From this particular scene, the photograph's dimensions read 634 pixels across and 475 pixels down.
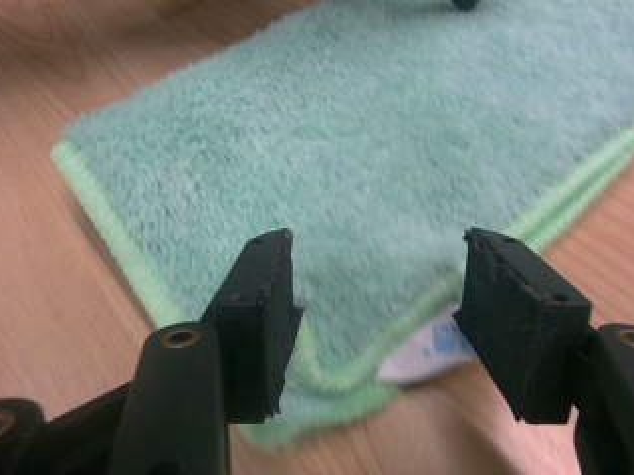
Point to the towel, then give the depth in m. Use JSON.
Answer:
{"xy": [399, 127], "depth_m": 0.143}

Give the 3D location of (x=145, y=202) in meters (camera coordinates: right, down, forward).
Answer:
(-0.049, -0.010, 0.127)

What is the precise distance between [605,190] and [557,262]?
3.1 cm

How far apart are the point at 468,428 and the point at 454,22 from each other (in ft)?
0.487

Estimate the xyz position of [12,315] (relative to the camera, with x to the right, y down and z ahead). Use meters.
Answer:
(-0.089, 0.023, 0.132)

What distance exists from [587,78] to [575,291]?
116 mm

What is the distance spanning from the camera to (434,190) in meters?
0.129

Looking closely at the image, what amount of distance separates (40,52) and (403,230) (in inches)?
7.46

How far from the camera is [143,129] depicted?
15.0 cm

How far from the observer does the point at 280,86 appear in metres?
0.160

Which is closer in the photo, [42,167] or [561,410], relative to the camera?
[561,410]

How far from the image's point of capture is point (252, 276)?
0.078m

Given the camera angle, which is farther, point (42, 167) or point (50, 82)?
point (50, 82)

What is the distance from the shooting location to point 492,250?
0.082m

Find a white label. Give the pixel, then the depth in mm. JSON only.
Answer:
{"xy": [422, 355], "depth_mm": 106}

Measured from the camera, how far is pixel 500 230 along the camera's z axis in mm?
108

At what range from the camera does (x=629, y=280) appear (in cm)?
11.2

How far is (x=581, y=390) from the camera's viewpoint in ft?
0.211

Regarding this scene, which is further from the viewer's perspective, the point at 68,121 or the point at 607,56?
the point at 68,121
